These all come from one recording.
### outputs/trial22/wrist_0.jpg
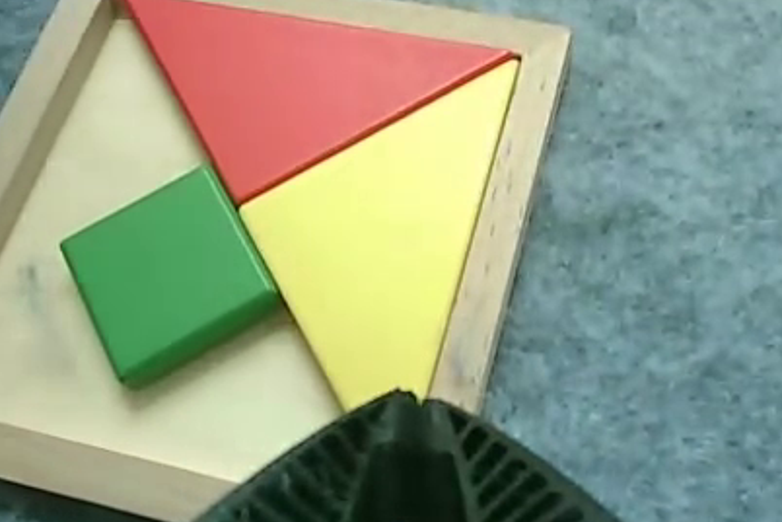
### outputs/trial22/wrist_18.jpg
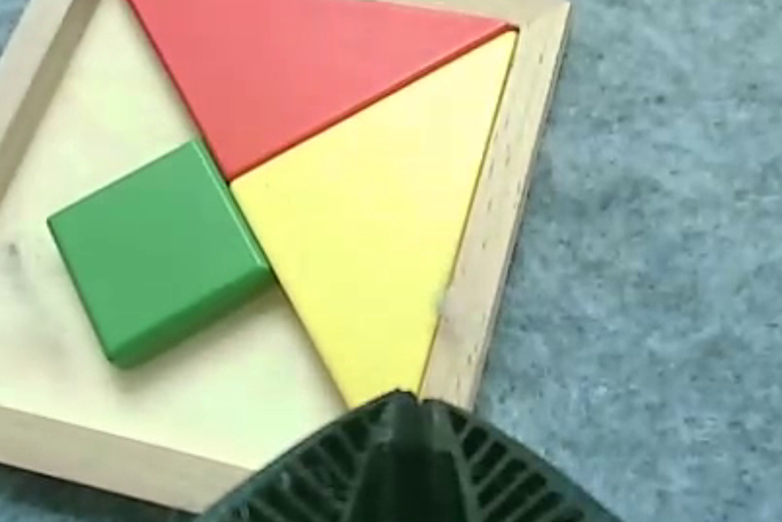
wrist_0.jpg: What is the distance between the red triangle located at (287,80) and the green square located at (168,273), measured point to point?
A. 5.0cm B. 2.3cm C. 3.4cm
A
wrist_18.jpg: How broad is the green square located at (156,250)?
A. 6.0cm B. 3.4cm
B
